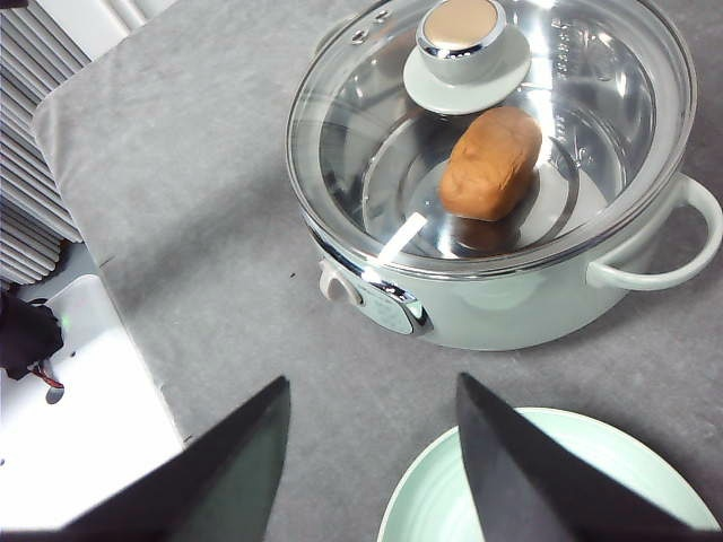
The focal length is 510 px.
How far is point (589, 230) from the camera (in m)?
0.258
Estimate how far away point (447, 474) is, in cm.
34.0
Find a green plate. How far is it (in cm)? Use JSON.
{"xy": [430, 508], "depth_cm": 33.5}
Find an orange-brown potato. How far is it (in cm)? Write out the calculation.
Pixel: (488, 175)
Opposite edges: (472, 217), (514, 108)
Size in the image = sqrt((514 - 472)**2 + (217 - 108)**2) = 117 px
True size ~ 8.2 cm
Depth = focal length * true size / size in the image = 510 * 8.2 / 117 = 35.7 cm
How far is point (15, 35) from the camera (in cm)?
126.4
